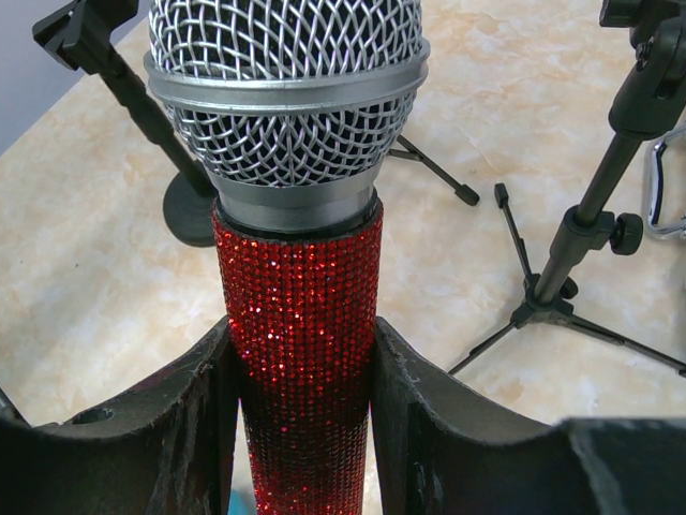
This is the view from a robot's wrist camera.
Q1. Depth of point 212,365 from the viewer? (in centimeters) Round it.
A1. 10 centimetres.

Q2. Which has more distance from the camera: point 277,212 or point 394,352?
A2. Point 394,352.

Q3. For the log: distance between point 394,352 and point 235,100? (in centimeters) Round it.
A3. 7 centimetres.

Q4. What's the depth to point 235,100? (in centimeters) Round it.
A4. 7 centimetres.

